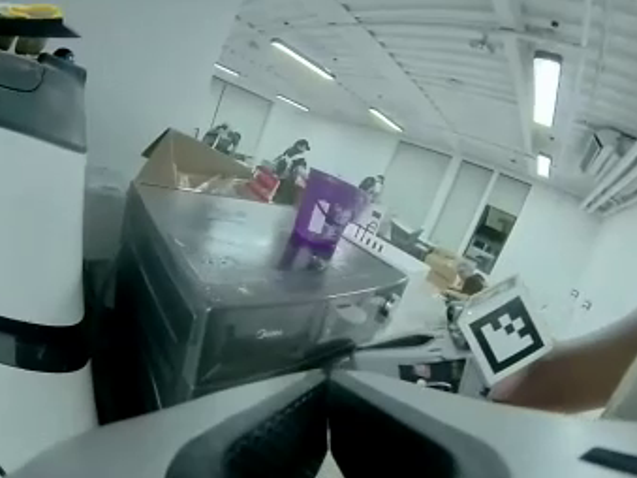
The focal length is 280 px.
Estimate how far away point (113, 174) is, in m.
1.148
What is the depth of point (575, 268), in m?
3.667
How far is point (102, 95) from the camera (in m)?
1.079
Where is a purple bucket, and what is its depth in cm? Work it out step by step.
Pixel: (327, 207)
Edge pixels: (302, 200), (347, 223)
Size in the image = √((347 - 302)² + (223 - 200)²) = 51 px
Actual size ≈ 13.4 cm
Distance from the camera = focal length · actual size / size in the image = 280 · 13.4 / 51 = 73.6 cm
